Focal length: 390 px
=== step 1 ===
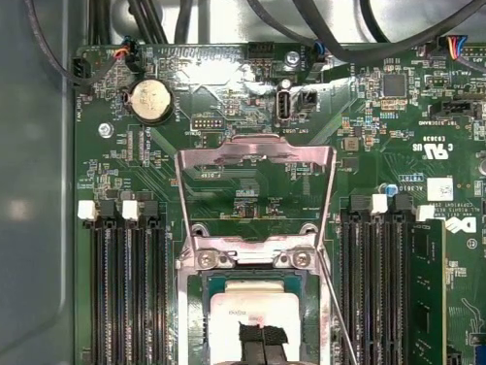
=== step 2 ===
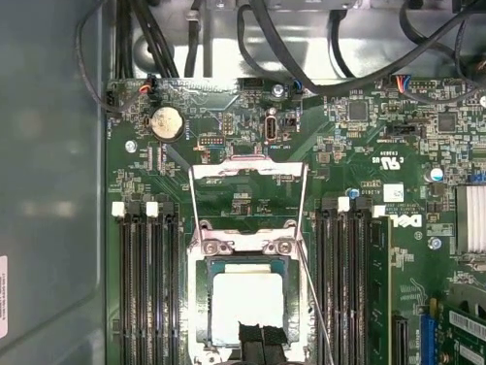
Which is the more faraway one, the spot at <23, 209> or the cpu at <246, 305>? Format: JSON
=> {"estimate": "cpu at <246, 305>"}
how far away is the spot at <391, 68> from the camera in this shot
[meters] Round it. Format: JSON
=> {"estimate_m": 0.24}
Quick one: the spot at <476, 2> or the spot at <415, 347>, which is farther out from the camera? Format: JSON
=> {"estimate": "spot at <415, 347>"}
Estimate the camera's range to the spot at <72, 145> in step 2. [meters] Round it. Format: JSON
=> {"estimate_m": 0.20}
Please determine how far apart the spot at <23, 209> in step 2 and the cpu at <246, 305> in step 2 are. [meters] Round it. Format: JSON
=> {"estimate_m": 0.14}
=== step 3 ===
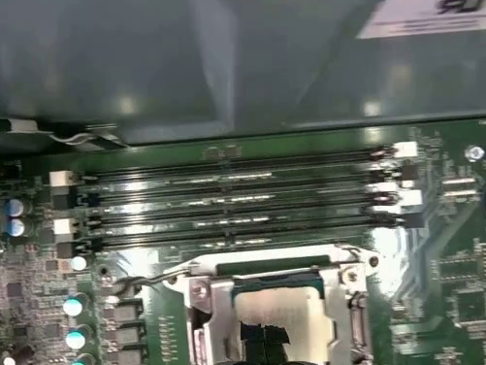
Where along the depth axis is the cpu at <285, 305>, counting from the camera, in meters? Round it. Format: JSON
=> {"estimate_m": 0.17}
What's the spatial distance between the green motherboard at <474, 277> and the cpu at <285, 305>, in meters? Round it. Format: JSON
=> {"estimate_m": 0.09}
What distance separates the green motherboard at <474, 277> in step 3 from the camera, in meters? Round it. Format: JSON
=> {"estimate_m": 0.18}
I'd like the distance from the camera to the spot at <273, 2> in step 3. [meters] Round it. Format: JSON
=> {"estimate_m": 0.06}
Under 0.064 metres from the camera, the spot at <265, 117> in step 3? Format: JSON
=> {"estimate": false}
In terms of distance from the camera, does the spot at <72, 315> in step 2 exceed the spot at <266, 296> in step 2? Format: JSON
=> {"estimate": false}
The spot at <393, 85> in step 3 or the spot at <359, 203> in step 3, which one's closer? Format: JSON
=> {"estimate": "spot at <393, 85> in step 3"}
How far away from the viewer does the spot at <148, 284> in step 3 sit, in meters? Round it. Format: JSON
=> {"estimate_m": 0.18}
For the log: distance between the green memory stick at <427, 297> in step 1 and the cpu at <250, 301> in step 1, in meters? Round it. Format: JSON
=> {"estimate_m": 0.08}
